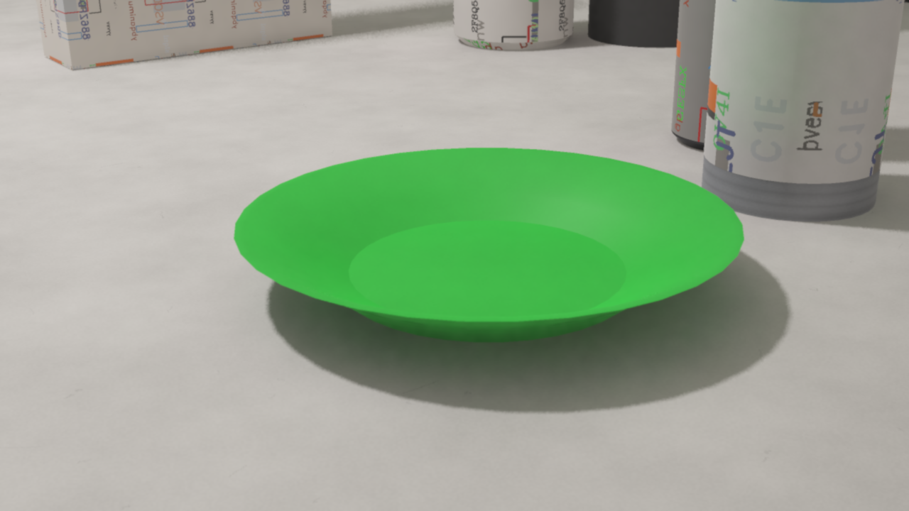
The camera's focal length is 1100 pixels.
Range to the plate at (x=488, y=239) in metres? 0.386 metres
Range to the spot at (x=317, y=286) in metres? 0.324 metres
Range to the spot at (x=769, y=61) in metres? 0.397 metres
Range to the spot at (x=299, y=170) in metres? 0.478 metres
Range to the spot at (x=703, y=225) in metres? 0.359 metres
Range to the spot at (x=564, y=3) in metres? 0.724 metres
How much is the distance from the spot at (x=839, y=69) to the plate at (x=488, y=239) in metres? 0.139 metres
